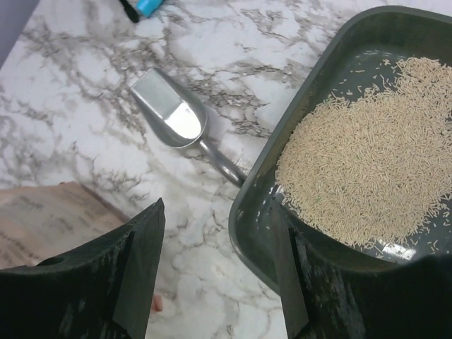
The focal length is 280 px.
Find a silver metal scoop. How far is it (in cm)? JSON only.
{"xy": [176, 116], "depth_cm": 42.1}
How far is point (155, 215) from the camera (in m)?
0.13
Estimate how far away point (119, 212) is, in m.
0.43
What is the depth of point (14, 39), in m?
0.55
